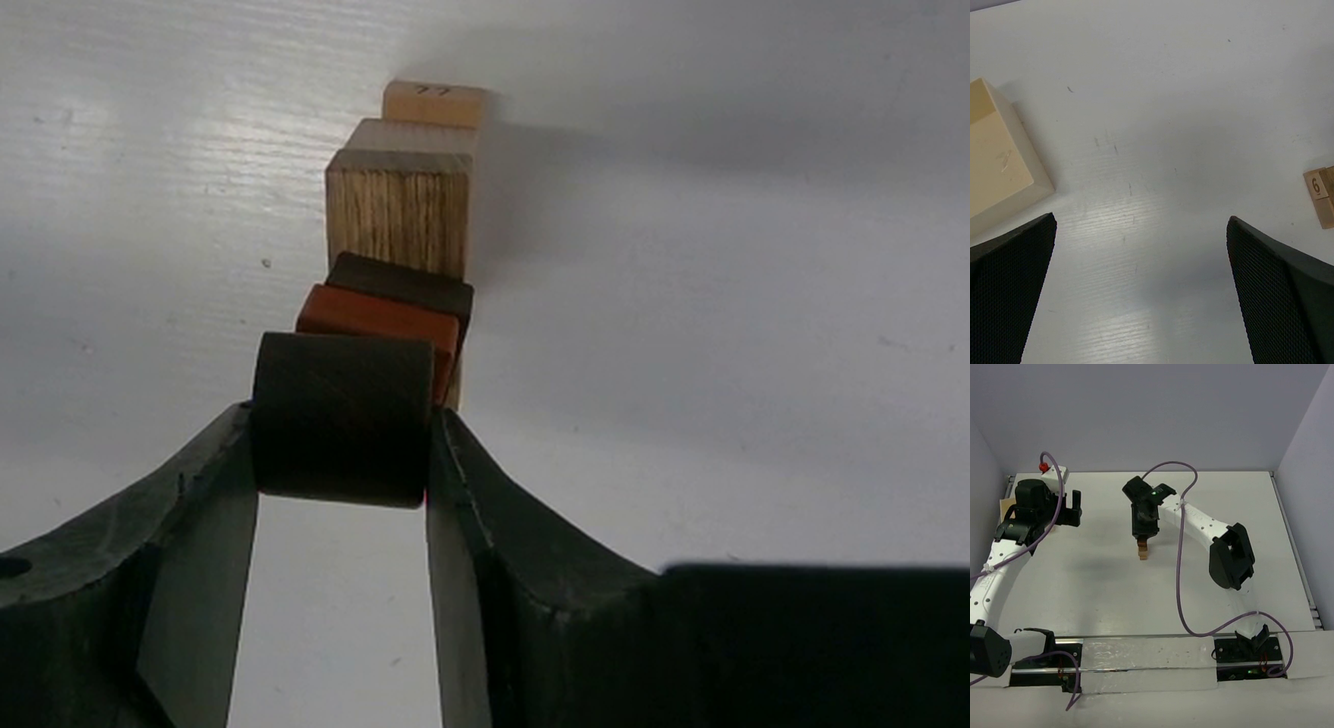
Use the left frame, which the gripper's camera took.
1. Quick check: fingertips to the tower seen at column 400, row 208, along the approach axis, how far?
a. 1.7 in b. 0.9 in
a.
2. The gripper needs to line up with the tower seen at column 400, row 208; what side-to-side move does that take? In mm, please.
Right: 11 mm.
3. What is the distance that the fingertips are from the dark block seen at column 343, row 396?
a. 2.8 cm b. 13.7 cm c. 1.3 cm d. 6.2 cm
c.
